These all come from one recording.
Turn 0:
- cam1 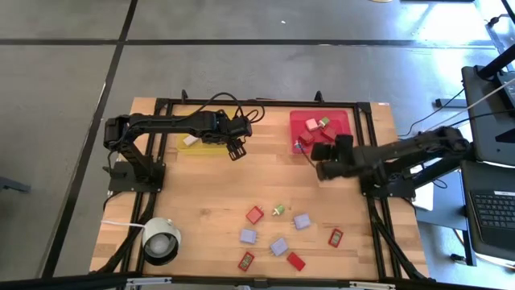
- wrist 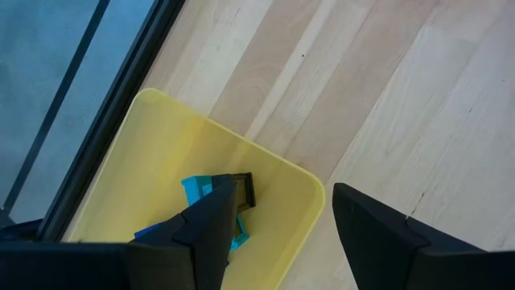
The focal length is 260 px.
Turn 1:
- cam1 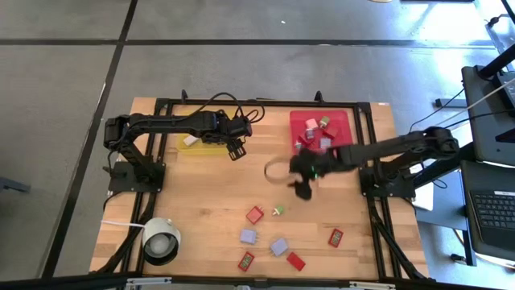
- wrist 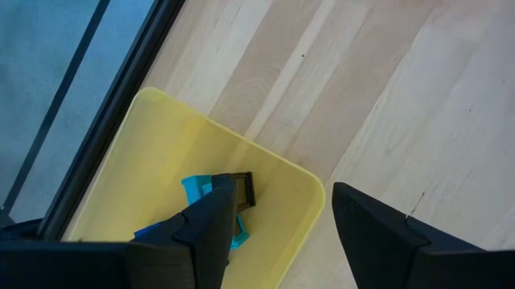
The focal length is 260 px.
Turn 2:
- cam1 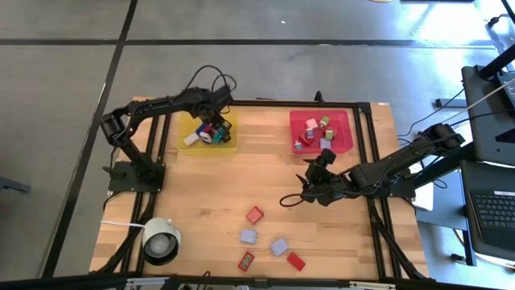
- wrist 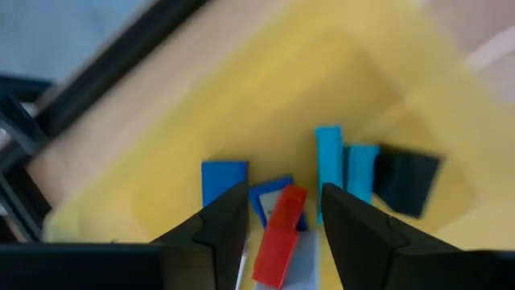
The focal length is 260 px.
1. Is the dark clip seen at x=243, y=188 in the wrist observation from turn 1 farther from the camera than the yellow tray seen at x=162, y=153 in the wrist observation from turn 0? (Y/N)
N
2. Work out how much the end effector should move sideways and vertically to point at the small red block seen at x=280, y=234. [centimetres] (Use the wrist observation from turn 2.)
left 0.0 centimetres; down 2.8 centimetres
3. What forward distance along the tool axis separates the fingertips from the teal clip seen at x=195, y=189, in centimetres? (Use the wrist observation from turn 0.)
11.9 centimetres
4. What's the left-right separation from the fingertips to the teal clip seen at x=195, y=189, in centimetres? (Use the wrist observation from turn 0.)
left 7.1 centimetres
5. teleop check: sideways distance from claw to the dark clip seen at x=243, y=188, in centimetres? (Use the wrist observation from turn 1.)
left 2.5 centimetres
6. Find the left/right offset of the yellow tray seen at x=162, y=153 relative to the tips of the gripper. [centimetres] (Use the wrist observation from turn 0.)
left 12.2 centimetres
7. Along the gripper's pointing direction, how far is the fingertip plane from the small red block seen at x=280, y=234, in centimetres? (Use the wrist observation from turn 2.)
0.9 centimetres
